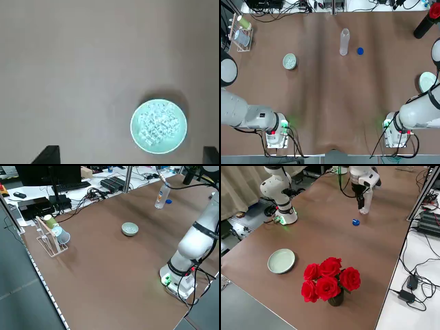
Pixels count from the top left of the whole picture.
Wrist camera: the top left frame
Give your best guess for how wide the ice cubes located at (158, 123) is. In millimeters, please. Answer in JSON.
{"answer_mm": 97}
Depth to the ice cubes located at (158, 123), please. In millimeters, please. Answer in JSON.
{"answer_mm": 611}
